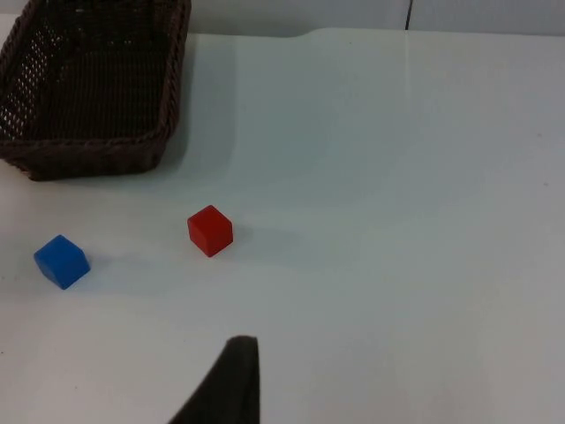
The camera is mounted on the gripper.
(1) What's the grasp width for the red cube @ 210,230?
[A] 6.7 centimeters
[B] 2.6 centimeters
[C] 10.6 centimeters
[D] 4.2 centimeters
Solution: D
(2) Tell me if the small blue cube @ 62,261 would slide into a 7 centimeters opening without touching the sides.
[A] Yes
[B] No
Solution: A
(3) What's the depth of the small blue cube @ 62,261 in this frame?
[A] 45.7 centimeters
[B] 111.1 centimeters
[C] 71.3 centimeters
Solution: A
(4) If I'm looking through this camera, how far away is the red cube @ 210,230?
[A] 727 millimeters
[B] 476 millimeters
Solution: B
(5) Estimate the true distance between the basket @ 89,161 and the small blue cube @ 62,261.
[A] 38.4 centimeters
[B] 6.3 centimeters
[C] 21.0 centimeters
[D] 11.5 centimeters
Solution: D
